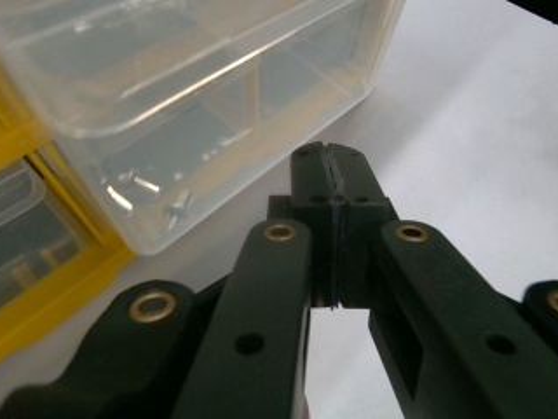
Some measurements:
the drawer at (194,86) depth (from camera): 0.188 metres.
depth of the surface at (515,273): 0.249 metres.
depth reading for the surface at (285,161): 0.291 metres.
camera-to-surface at (54,20) distance: 0.128 metres.
the surface at (457,278) distance from lens: 0.067 metres.
